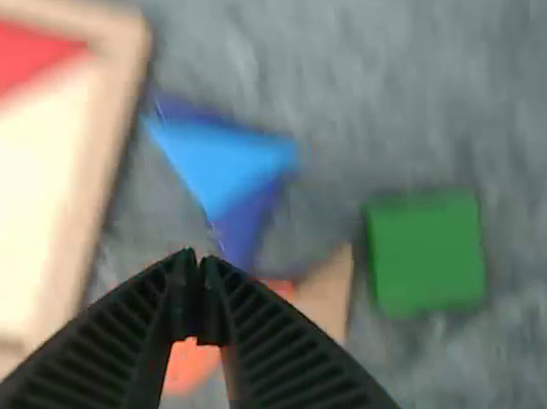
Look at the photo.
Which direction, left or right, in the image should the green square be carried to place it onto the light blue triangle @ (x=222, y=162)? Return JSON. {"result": "left"}
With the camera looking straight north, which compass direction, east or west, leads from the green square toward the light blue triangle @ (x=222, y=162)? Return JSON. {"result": "west"}
